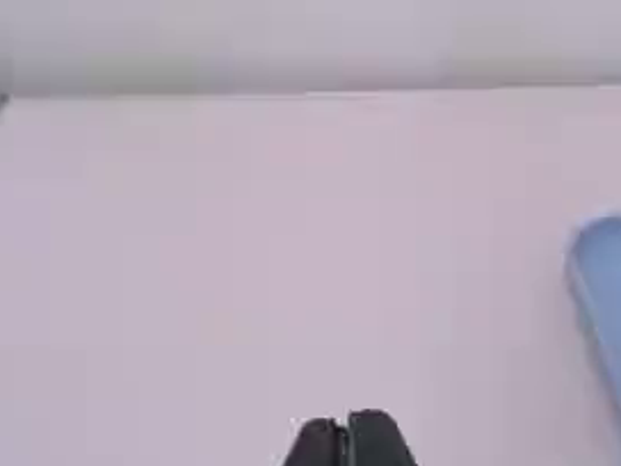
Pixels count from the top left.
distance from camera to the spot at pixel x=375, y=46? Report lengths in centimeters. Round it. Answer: The spot at pixel x=375, y=46 sits about 58 centimeters away.
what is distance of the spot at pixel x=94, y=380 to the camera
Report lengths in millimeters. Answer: About 377 millimeters.
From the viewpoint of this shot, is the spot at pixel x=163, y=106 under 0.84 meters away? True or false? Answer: true
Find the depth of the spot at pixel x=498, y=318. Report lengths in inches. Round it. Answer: 16 inches.
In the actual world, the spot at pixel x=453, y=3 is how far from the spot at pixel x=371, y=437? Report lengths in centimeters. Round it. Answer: ~50 centimeters
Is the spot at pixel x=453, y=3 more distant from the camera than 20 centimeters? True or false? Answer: true
